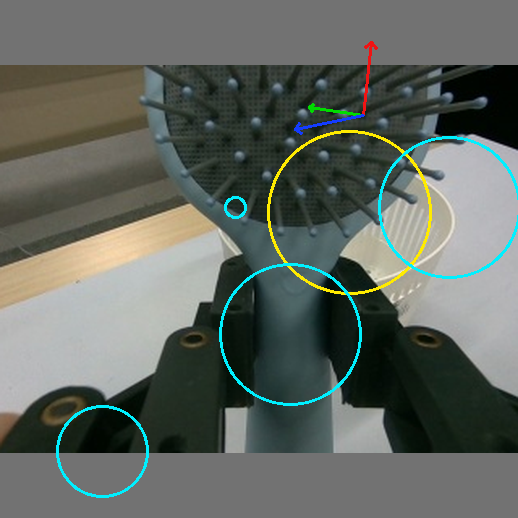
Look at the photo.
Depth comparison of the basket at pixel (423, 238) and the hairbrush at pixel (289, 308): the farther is the basket.
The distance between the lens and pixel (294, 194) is 0.082 metres.
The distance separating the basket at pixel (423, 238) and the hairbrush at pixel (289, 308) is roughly 0.224 metres.
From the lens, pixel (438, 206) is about 0.256 metres away.
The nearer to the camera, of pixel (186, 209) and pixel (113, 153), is pixel (186, 209).
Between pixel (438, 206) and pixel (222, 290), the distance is 0.225 metres.
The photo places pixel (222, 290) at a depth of 0.085 metres.
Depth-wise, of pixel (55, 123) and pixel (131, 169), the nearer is pixel (55, 123).
